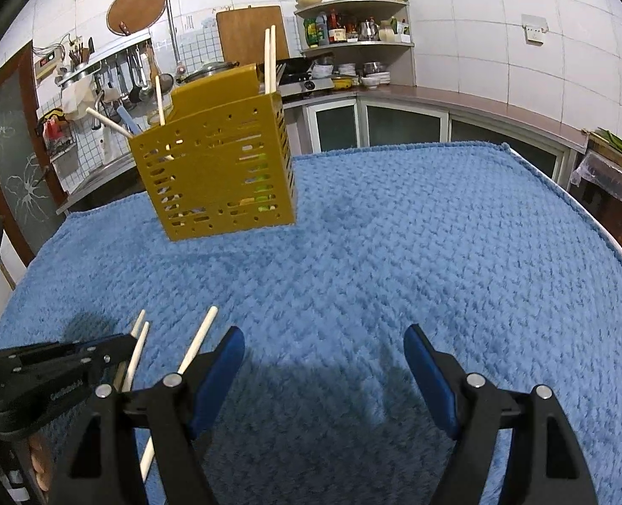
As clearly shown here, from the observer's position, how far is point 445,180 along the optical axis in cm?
29.4

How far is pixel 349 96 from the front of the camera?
1157mm

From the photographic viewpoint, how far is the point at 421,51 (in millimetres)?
1174

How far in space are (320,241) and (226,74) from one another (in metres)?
0.212

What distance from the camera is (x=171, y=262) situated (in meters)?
0.240

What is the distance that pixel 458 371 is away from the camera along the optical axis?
0.073 meters

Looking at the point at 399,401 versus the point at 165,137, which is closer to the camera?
the point at 399,401

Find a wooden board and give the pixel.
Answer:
[250, 34]

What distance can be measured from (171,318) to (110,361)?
0.212 feet

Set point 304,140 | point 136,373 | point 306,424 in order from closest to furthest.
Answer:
point 306,424 < point 136,373 < point 304,140

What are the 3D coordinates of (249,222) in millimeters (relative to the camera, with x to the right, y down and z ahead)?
(-63, -31, 259)

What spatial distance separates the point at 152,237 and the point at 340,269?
24.4cm

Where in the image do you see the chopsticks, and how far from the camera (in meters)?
(199, 339), 0.162 meters

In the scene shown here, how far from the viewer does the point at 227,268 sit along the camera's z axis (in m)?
0.221

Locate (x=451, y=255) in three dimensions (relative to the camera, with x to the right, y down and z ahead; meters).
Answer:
(0.116, 0.002, 0.193)

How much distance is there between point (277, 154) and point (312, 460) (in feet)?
0.735

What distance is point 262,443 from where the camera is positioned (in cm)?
10.8

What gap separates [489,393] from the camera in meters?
0.058

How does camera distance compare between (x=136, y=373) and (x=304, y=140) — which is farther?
(x=304, y=140)
